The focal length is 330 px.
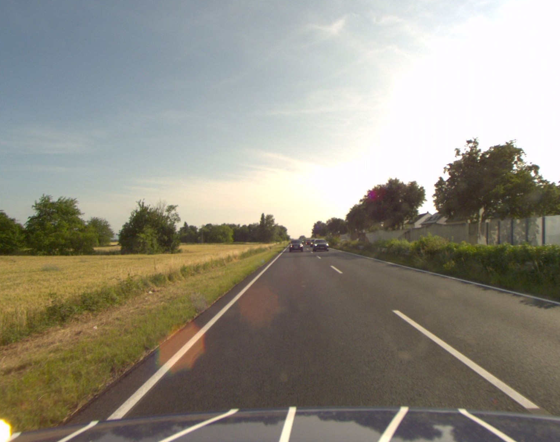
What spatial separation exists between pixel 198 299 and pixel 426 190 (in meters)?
75.8

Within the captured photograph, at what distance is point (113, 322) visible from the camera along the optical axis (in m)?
8.46

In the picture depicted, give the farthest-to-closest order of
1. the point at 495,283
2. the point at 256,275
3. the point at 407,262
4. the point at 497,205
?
the point at 497,205 > the point at 407,262 > the point at 256,275 > the point at 495,283

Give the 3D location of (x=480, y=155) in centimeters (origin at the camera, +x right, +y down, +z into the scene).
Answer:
(2632, -843, 4265)

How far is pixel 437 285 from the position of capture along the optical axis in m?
10.7

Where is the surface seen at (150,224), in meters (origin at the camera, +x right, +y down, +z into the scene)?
(-18.96, 0.72, 49.87)

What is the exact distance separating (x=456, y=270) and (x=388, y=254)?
1162 cm

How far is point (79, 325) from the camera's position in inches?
389

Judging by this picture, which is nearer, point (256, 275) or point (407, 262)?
point (256, 275)

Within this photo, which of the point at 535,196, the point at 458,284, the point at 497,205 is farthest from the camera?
the point at 497,205

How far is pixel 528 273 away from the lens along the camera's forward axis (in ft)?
31.1

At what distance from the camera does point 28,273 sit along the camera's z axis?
72.8ft

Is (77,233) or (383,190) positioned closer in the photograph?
(77,233)

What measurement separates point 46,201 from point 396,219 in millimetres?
66013

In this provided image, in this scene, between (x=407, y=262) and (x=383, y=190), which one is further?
(x=383, y=190)

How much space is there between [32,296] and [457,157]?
5160cm

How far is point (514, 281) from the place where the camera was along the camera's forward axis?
9.77 metres

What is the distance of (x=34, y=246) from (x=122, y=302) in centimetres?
4337

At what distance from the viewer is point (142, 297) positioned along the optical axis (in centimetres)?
1407

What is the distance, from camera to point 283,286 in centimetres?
1172

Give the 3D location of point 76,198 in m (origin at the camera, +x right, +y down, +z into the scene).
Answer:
(-32.42, -3.41, 54.87)

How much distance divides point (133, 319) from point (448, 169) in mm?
49406

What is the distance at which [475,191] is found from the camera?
42.4 meters
